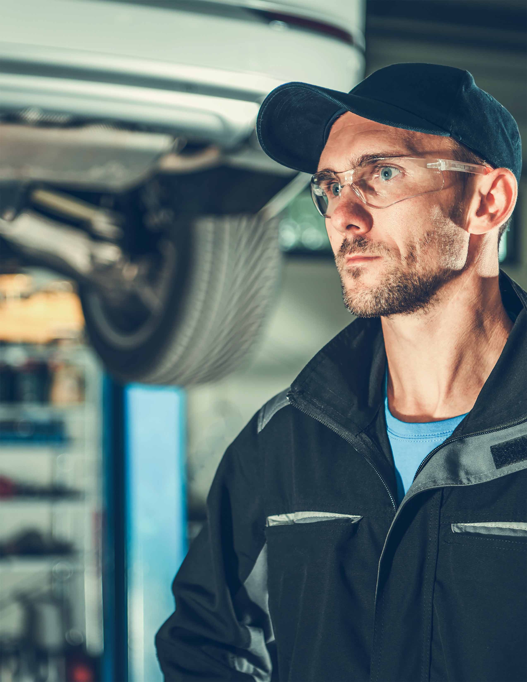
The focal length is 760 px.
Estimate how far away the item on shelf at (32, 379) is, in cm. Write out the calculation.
Opposite edges: (34, 359), (34, 403)
Actual span ~ 24.0 cm
Span in pixels = 403 - 359 = 44 px
Depth = focal length * actual span / span in pixels = 760 * 24.0 / 44 = 414.5 cm
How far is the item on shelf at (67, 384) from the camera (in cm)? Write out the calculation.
Opposite edges: (67, 362), (67, 406)
Actual span ~ 24.7 cm
Span in pixels = 406 - 362 = 44 px
Depth = focal length * actual span / span in pixels = 760 * 24.7 / 44 = 426.6 cm
